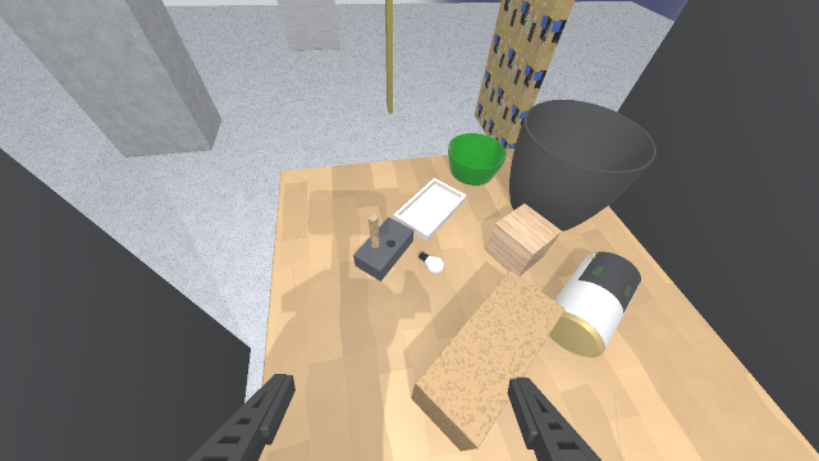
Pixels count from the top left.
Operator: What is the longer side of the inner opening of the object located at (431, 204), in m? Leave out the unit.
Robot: 0.102
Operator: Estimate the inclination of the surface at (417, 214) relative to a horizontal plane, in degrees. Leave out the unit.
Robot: 1
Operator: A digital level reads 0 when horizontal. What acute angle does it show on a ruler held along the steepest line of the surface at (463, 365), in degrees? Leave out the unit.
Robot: 0
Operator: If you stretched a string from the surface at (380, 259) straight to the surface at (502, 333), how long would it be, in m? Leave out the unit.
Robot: 0.175
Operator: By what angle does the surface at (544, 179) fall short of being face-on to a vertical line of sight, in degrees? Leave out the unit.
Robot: 86
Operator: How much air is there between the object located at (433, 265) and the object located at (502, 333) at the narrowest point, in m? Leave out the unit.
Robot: 0.072
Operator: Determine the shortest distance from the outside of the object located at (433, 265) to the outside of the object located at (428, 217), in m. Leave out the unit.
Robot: 0.028
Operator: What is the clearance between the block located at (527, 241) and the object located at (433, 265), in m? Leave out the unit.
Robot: 0.073
